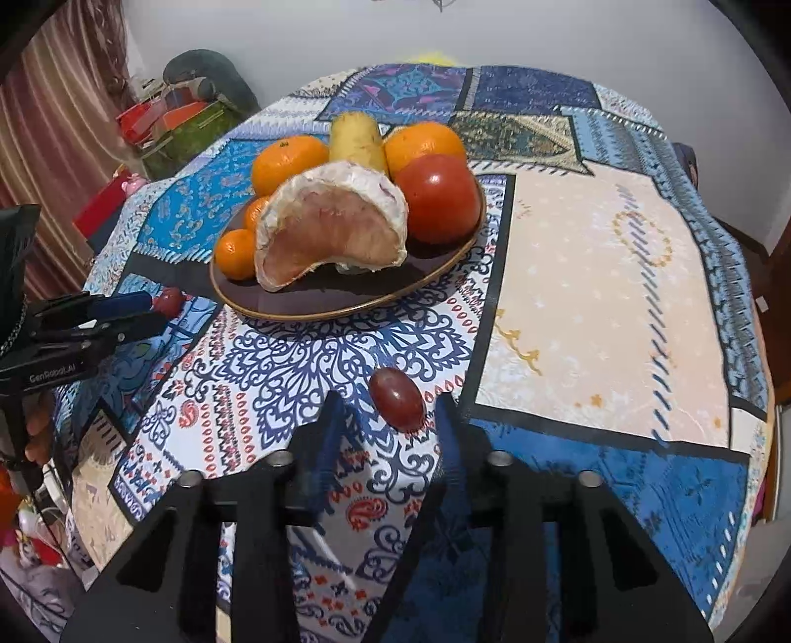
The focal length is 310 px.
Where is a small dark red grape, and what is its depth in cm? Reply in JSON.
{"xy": [396, 398], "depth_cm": 12.3}
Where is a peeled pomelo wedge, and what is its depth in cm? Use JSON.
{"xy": [341, 213], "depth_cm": 12.0}
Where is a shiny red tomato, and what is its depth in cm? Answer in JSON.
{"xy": [440, 190], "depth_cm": 13.7}
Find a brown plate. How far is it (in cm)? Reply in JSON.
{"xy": [325, 293], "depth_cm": 16.7}
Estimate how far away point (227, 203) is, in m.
0.263
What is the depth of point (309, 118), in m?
0.381
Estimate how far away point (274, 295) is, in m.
0.172
